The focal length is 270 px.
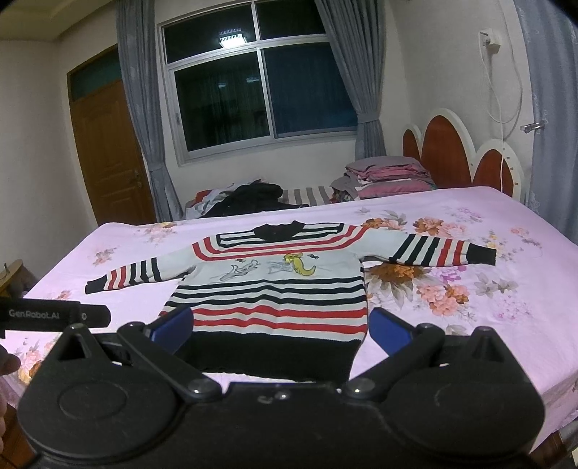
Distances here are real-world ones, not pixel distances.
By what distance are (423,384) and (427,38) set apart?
2155 mm

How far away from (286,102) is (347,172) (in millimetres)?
909

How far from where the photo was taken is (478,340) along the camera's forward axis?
0.070 m

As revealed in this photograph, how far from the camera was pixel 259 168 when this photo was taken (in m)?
2.242

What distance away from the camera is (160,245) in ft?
2.803

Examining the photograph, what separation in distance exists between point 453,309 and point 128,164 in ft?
8.741

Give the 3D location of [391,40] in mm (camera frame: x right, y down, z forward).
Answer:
(941, -1794, 1679)

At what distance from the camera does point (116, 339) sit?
0.076m

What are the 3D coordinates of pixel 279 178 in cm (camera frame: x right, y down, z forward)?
(-3.2, -58.9, 226.8)

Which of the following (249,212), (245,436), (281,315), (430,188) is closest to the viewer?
(245,436)

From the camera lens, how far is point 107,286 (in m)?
0.642

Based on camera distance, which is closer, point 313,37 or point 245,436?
point 245,436

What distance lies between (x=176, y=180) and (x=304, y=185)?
3.809 ft

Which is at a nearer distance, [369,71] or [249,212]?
[249,212]

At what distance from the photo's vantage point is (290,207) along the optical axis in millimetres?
1729

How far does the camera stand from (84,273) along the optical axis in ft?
2.404

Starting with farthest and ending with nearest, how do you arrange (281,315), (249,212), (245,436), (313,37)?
(313,37) > (249,212) > (281,315) > (245,436)

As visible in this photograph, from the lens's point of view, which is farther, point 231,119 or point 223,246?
point 231,119

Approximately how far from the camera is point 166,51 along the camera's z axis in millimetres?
1789

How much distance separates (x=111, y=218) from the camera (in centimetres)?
239.3

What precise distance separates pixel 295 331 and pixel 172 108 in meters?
2.332

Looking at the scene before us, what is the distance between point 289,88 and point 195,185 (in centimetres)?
119.1

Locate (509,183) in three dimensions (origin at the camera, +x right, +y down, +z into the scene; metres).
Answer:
(1.002, -0.279, 0.851)
